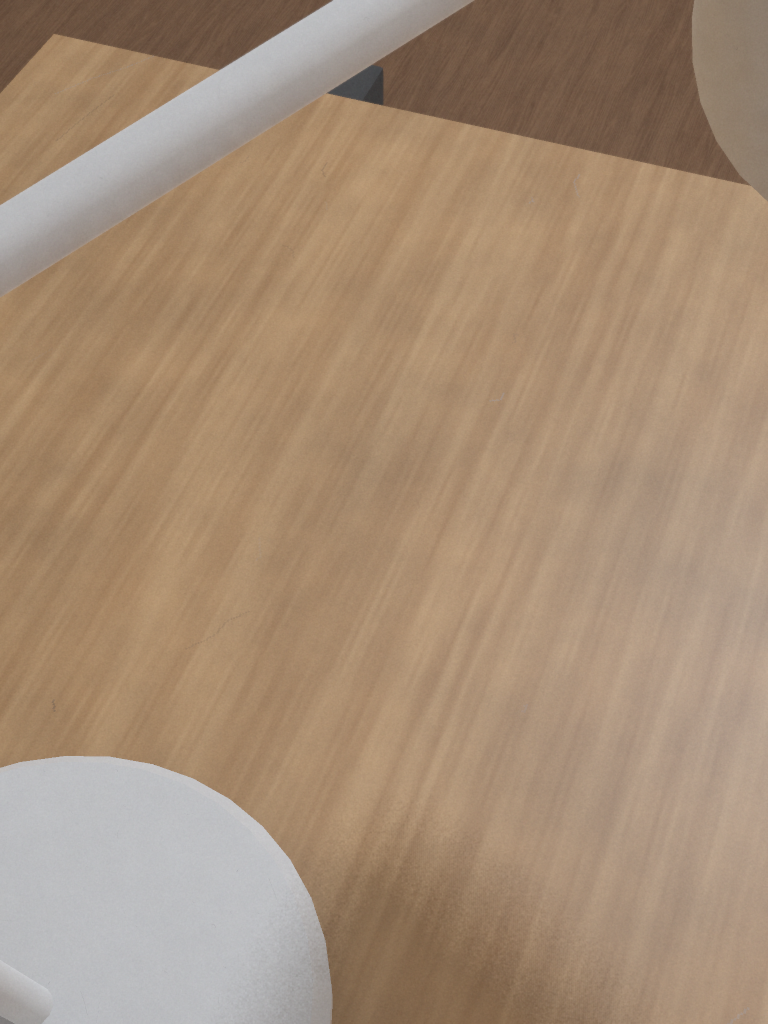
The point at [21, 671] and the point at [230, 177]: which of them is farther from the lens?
The point at [230, 177].
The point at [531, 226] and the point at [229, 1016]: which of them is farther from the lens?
The point at [531, 226].
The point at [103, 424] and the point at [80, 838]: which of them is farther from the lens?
The point at [103, 424].
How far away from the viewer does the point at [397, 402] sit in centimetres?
About 58.3 cm.
